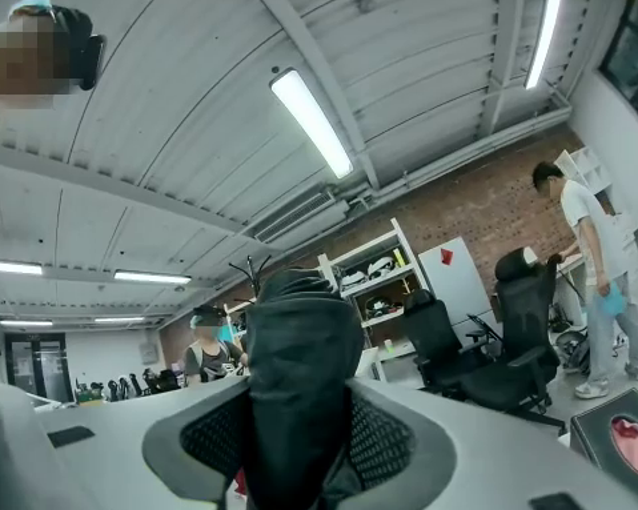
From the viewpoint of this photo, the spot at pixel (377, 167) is 2.85 m away.
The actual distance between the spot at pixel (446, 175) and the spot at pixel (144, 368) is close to 8.48 m.
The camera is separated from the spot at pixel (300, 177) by 2.56 m.
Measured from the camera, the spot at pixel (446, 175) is 2.80 m away.
